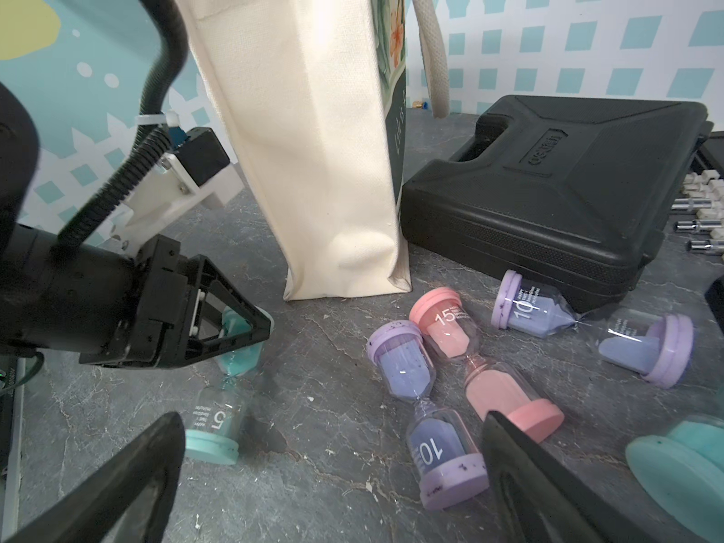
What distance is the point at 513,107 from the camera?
37.4 centimetres

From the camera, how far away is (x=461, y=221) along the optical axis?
27.6 cm

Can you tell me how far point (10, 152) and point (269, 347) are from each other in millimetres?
224

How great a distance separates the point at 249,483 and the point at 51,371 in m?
0.291

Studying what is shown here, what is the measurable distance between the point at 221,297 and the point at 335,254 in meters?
0.116

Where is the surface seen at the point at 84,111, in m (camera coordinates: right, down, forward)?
(-0.484, -0.261, 0.478)

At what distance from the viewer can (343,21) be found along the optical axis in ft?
0.541

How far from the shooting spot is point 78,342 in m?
0.148

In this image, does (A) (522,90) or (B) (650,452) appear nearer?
(B) (650,452)

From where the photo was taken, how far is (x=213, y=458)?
0.195 meters

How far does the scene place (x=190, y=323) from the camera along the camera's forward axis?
16.4cm

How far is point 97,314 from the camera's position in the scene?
15.0cm

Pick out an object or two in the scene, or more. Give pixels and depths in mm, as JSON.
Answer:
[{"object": "loose hourglasses", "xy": [423, 408], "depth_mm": 198}]

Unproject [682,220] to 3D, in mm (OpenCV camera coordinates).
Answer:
(285, -43, 299)

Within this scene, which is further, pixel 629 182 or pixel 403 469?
pixel 629 182

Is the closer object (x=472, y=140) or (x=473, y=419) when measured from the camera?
(x=473, y=419)

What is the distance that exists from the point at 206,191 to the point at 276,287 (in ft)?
0.502

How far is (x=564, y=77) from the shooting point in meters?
0.465
